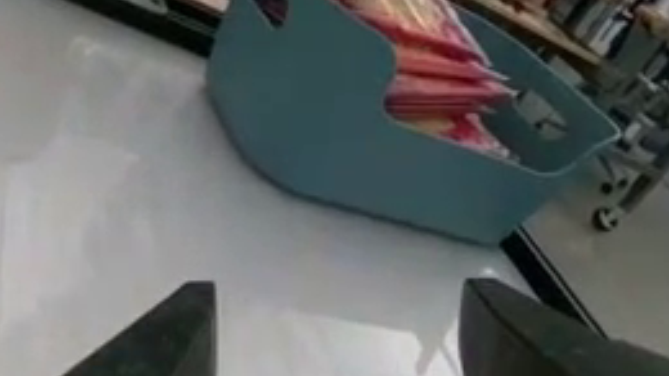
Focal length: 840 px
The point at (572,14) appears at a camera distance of 3935 mm.
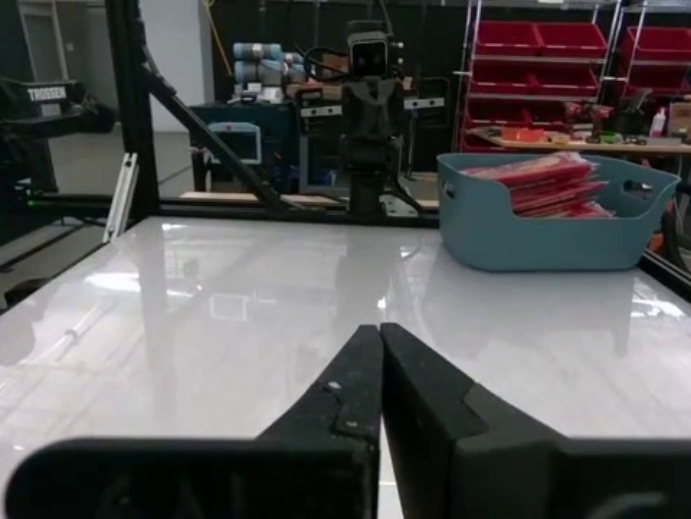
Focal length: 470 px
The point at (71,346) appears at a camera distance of 394 mm.
